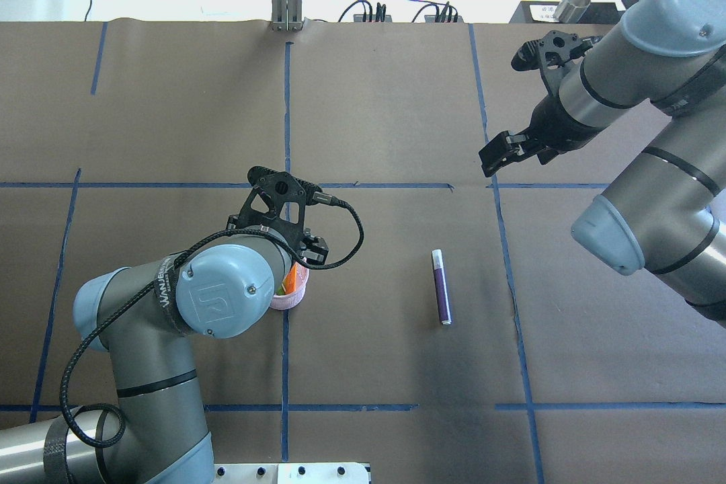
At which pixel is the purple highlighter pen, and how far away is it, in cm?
(438, 261), 83.7 cm
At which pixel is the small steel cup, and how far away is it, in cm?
(567, 11), 107.6 cm
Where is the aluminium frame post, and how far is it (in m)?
(286, 15), 0.992 m
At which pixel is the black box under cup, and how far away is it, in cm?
(528, 13), 109.8 cm
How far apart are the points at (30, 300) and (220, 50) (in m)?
0.626
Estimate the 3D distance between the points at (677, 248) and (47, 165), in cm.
97.1
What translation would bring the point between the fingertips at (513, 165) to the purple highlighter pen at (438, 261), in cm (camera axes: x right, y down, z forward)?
-7.3, 15.1, 13.1
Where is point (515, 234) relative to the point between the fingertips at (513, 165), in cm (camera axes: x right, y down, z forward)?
7.5, 10.3, 15.6
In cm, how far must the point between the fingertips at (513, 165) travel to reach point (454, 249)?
20.2
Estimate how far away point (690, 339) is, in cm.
80.2
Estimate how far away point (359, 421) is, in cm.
75.3
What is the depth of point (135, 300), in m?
0.426
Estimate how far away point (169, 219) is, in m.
0.871
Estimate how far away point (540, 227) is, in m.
0.868
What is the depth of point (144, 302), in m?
0.423
